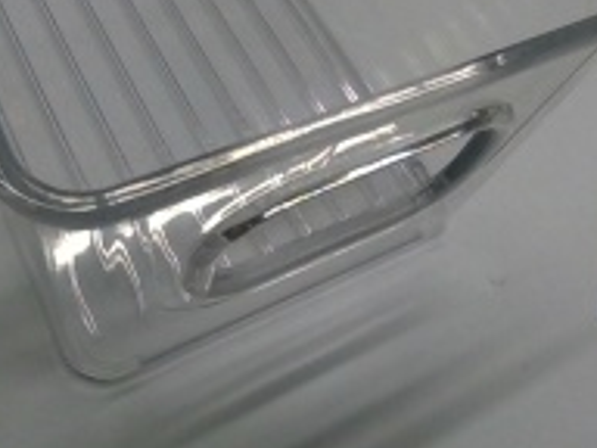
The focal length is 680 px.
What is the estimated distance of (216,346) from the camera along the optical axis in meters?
0.248

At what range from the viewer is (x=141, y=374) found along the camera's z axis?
238mm

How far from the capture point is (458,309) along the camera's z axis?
10.90 inches

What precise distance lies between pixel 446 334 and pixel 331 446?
0.217 feet

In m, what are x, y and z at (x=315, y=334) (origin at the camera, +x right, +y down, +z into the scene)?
(0.006, 0.042, 0.258)

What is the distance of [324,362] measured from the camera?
0.832ft

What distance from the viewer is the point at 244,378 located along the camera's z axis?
24.4 cm

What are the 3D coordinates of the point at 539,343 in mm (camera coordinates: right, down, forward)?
(97, 49, 282)

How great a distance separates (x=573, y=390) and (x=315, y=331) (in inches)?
4.23

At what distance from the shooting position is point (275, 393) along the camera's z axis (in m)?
0.244

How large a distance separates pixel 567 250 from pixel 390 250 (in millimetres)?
94

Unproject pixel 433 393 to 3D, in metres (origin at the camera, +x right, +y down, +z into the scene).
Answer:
(0.050, 0.064, 0.258)

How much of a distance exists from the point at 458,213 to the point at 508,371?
2.84 inches

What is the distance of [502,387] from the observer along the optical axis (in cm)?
26.6

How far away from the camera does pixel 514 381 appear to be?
0.881ft

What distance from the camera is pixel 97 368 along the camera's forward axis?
0.233 metres
